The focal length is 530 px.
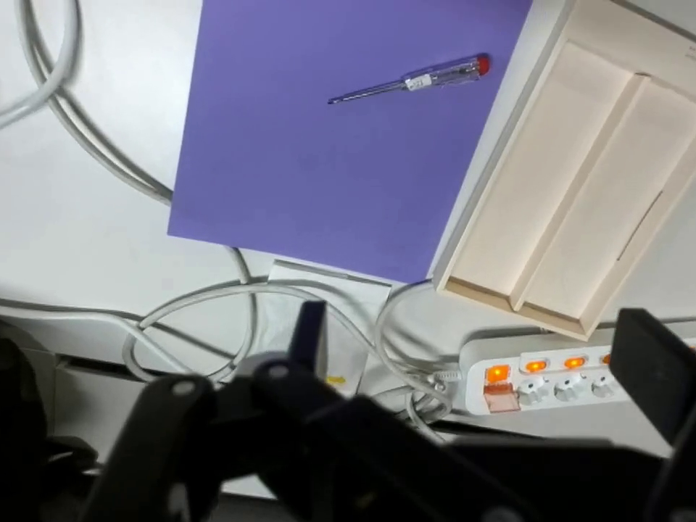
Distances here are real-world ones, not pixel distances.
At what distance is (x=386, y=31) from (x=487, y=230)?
0.687ft

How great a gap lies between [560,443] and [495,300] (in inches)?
18.68

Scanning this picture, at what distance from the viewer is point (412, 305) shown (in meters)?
0.57

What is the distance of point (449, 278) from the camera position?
0.55 metres

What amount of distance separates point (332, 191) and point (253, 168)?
0.07m

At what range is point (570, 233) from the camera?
1.735 ft

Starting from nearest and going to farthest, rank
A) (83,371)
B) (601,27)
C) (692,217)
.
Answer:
(601,27) → (692,217) → (83,371)

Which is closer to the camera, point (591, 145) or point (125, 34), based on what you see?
point (125, 34)

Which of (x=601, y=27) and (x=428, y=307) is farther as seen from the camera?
(x=428, y=307)

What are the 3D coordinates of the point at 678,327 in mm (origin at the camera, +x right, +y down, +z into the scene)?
(374, 75, 585)

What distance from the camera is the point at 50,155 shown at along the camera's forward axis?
48.4 centimetres

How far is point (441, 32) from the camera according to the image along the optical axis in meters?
0.45

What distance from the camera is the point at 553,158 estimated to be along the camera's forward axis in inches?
19.43

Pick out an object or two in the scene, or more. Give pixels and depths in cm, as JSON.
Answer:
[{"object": "power strip", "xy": [587, 365], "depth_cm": 57.6}, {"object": "box", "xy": [660, 54], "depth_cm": 43.7}, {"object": "sheet", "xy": [312, 175], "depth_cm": 49.7}, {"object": "screwdriver", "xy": [421, 82], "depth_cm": 45.2}]

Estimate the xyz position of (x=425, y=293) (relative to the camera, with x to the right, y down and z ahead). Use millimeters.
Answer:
(83, 35, 563)

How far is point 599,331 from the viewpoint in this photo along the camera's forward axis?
58.9 cm

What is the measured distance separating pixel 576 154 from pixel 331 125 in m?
0.23

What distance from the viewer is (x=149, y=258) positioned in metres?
0.53
